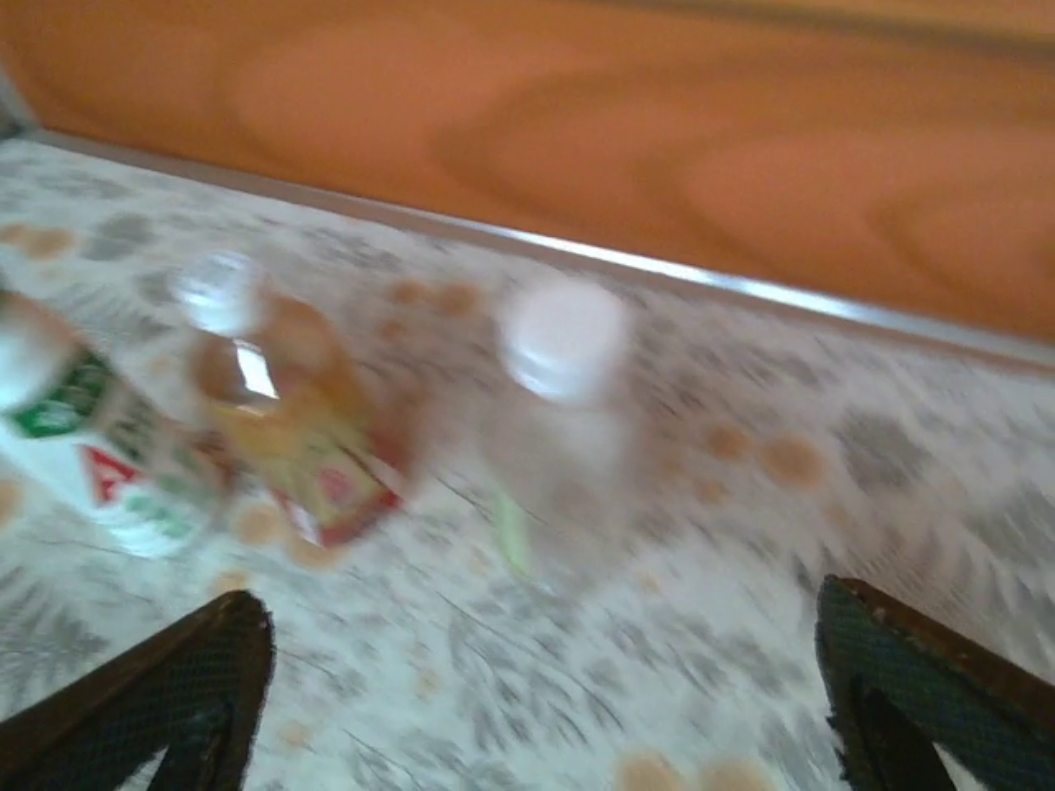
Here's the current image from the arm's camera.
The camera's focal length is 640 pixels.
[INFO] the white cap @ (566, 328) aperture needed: 0.040 m
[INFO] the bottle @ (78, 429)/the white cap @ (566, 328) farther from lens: the bottle
